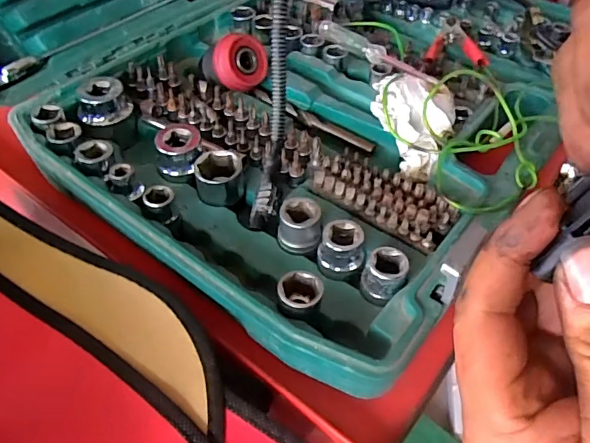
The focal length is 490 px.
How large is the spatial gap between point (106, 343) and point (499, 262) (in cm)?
19.0

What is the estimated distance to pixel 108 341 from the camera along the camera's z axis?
0.247 meters

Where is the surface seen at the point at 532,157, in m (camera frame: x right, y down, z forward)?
(0.164, -0.044, 0.336)

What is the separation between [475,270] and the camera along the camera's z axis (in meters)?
0.164

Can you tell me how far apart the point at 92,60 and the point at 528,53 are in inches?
14.80

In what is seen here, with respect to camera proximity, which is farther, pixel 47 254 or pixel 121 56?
pixel 121 56

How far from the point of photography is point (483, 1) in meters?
0.491

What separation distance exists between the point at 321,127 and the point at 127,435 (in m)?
0.255

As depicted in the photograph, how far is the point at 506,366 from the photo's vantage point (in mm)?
150

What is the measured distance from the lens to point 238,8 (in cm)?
46.5

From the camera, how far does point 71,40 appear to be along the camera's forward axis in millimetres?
398

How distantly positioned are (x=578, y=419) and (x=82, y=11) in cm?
43.8

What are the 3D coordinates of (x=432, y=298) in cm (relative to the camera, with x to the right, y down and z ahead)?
(7.2, 4.0, 25.5)

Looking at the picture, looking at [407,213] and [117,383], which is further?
[407,213]

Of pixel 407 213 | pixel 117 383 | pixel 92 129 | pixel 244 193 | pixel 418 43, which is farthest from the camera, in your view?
pixel 418 43

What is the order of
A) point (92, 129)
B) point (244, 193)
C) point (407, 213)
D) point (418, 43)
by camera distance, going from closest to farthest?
point (407, 213)
point (244, 193)
point (92, 129)
point (418, 43)

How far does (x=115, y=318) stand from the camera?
0.835ft

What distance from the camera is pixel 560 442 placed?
5.48 inches

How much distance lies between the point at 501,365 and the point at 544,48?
367 millimetres

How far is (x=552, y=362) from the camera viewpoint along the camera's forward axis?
0.165 m

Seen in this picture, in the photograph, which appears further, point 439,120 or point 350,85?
point 350,85

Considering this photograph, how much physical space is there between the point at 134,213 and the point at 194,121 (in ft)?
0.374

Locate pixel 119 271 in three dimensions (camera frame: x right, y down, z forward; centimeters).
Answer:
(-9.9, 2.8, 27.4)
